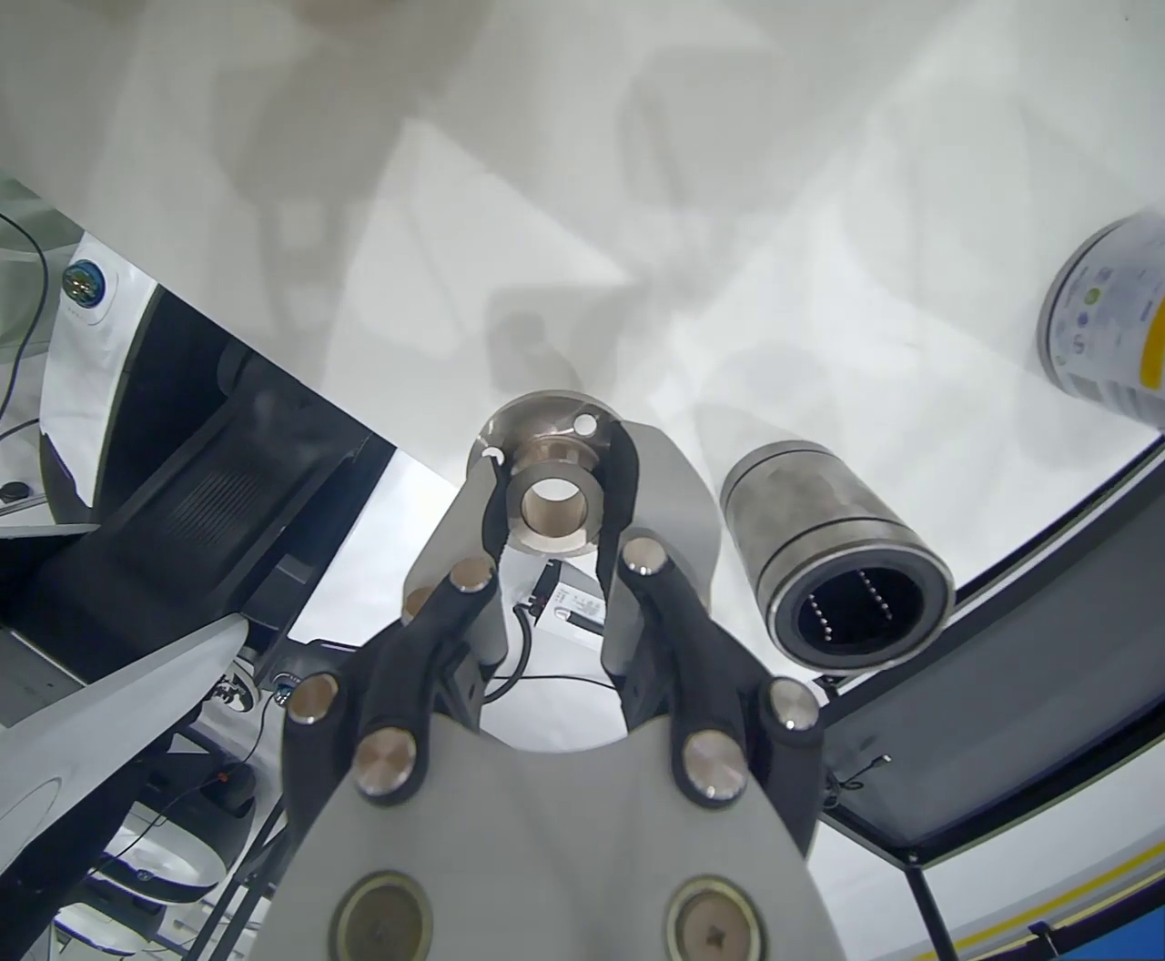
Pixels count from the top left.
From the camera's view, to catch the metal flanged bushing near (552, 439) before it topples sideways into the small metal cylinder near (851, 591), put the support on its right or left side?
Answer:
right
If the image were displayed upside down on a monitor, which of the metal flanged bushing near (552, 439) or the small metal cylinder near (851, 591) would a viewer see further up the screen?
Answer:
the small metal cylinder
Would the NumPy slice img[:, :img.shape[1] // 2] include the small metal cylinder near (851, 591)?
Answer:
no
